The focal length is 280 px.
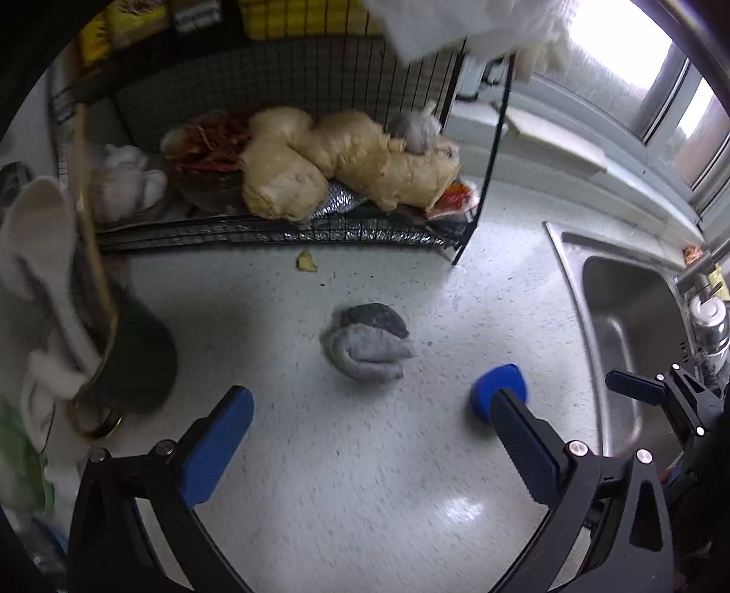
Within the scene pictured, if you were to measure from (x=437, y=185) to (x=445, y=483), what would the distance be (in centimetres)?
23.8

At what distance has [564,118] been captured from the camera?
25.9cm

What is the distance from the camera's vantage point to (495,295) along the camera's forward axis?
26.7 cm

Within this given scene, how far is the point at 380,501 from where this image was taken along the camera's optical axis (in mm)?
179

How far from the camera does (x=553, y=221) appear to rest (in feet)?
1.094

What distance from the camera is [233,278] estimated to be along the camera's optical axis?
24.8cm

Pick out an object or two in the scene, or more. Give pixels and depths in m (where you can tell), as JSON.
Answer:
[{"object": "small yellow scrap", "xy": [307, 261], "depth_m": 0.255}, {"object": "black wire rack", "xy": [292, 228]}, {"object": "speckled white counter", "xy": [347, 456], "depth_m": 0.193}, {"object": "dark utensil holder", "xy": [132, 361]}, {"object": "crumpled grey wad", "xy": [368, 341], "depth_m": 0.206}, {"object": "lid", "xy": [495, 383]}]

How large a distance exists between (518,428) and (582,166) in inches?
17.10

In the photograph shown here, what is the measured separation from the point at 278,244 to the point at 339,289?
0.082 meters

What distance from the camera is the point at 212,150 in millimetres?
198

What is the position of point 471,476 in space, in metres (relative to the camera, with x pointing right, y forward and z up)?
(0.086, 0.191, -0.144)

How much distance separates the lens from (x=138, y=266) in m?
0.242

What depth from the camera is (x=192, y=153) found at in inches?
7.53

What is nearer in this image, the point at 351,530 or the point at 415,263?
the point at 351,530

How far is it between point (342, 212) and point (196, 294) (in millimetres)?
162

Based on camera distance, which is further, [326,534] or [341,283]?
[341,283]

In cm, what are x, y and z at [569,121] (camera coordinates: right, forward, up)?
(29.3, 26.0, 26.8)
